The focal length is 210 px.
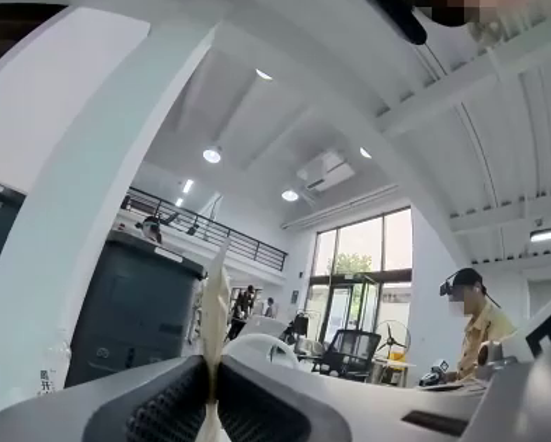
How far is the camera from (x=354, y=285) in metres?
5.55

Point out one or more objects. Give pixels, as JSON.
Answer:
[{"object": "pack", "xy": [215, 315]}]

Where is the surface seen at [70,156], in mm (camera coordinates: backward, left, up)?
(-379, 508, 196)

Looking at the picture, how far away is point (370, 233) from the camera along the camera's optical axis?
586.6 cm

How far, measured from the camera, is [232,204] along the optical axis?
6675 mm

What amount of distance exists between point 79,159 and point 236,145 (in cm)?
594.7

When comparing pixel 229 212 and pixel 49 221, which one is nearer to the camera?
pixel 49 221

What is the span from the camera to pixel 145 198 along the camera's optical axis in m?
5.34

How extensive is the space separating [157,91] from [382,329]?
5.56 metres

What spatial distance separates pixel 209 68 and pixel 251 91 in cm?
106.9

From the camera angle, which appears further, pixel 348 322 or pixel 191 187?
pixel 191 187

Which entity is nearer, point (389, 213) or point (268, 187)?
point (389, 213)

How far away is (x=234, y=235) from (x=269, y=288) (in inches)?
86.75

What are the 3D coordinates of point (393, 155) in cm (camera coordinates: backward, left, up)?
(-178.3, -100.1, 55.8)

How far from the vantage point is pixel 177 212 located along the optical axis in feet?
18.80

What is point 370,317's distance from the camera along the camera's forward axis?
4796 millimetres

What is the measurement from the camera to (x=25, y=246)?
0.865 ft

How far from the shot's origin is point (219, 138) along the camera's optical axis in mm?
5813
